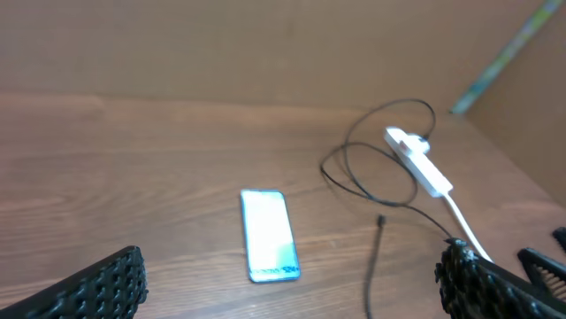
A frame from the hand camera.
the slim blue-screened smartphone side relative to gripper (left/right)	left
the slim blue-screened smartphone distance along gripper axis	27.0 centimeters
